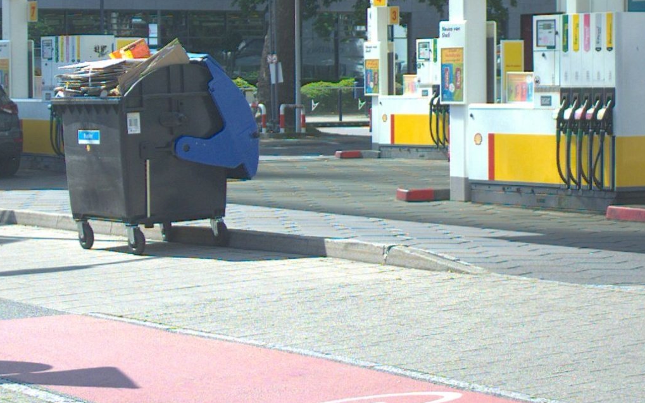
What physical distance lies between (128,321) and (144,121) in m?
3.69

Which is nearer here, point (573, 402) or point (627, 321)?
point (573, 402)

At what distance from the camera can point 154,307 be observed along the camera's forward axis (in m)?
13.4

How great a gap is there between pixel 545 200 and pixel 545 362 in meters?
11.6

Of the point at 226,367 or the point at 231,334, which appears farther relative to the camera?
the point at 231,334

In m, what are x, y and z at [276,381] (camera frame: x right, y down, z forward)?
(-0.22, 0.85, 10.34)

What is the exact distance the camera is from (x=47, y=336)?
12.1 meters

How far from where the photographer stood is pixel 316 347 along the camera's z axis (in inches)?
456

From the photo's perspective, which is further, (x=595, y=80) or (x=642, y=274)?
(x=595, y=80)

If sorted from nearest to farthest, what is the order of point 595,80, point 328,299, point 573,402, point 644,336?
point 573,402 → point 644,336 → point 328,299 → point 595,80

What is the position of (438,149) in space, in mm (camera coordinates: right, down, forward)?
(1863, -824, 34843)

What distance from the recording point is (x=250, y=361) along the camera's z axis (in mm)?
10996

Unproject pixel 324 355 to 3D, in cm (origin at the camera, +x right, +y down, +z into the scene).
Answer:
(1, 79, 1117)

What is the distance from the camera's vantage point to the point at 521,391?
9.87 metres

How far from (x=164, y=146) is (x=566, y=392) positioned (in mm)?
6947

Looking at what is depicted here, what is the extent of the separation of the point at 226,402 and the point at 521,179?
12841mm

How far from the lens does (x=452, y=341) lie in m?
11.6

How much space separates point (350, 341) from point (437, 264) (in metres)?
3.13

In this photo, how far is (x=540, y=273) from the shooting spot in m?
14.9

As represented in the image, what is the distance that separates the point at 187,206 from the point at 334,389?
22.0 ft

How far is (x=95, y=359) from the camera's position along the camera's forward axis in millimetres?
11201

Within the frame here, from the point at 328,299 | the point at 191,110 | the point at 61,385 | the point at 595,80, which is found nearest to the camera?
the point at 61,385

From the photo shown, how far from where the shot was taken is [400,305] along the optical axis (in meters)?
13.1
